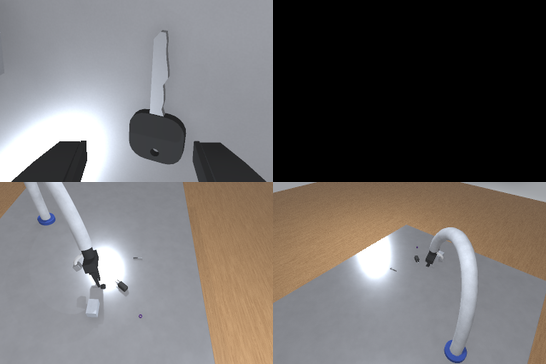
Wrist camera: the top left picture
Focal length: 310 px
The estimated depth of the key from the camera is 12.2 centimeters.
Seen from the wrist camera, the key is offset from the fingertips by 0.6 centimeters right.
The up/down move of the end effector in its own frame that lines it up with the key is 0.1 centimeters up.
